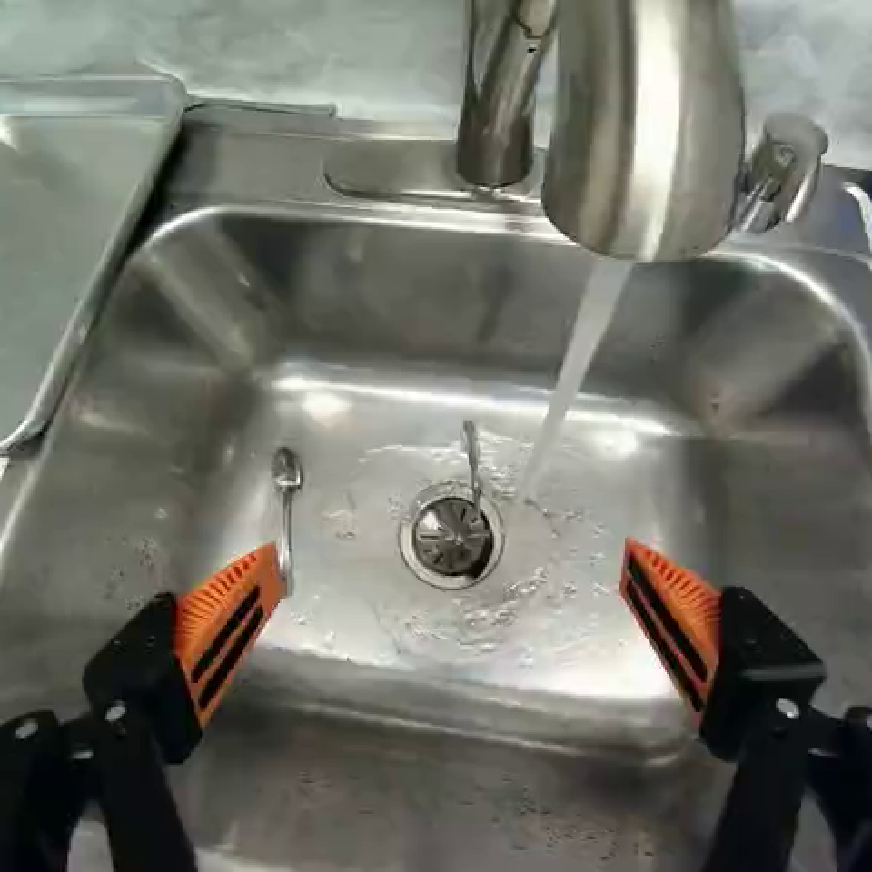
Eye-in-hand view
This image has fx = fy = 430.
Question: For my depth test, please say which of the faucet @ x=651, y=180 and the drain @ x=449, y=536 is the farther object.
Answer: That's the drain.

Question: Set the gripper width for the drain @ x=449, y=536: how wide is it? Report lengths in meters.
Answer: 0.106m wide.

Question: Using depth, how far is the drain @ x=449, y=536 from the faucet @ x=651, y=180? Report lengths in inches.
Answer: Estimated: 15.6in.

